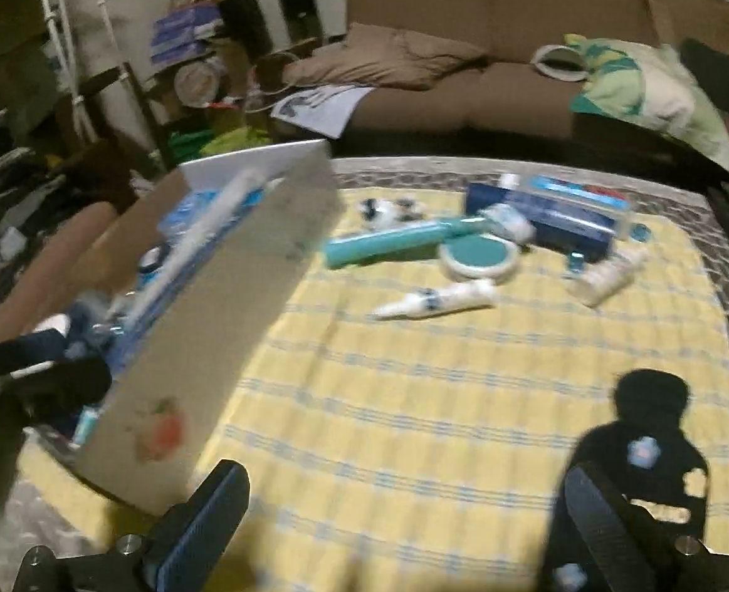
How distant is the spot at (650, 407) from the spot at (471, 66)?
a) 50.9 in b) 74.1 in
a) 50.9 in
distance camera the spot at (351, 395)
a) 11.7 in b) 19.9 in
a) 11.7 in
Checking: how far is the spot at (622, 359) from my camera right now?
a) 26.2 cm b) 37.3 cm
a) 26.2 cm
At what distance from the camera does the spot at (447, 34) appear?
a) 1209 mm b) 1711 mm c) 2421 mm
a) 1209 mm
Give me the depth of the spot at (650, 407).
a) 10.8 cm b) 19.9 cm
b) 19.9 cm
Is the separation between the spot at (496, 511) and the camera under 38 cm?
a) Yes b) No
a) Yes
